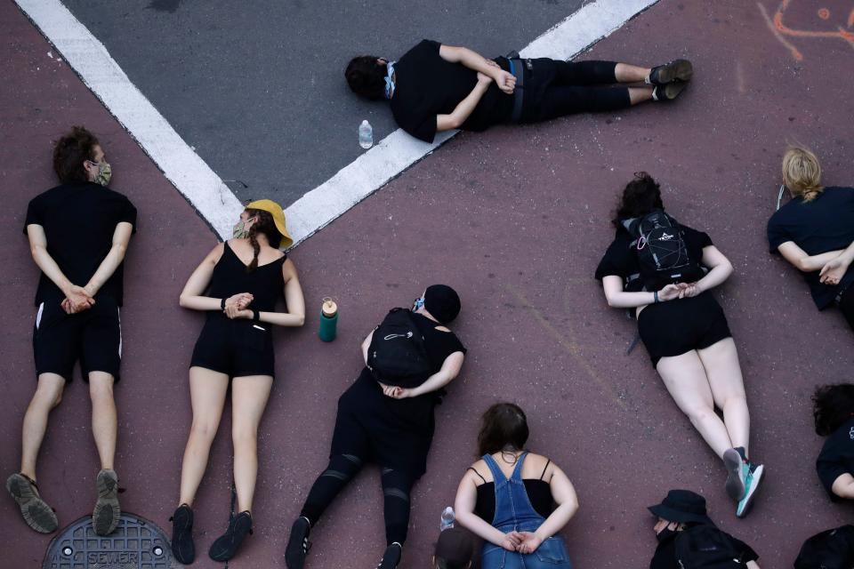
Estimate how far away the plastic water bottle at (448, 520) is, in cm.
1528.9
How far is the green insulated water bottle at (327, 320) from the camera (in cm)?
1614.1
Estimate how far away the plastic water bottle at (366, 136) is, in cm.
1804.7
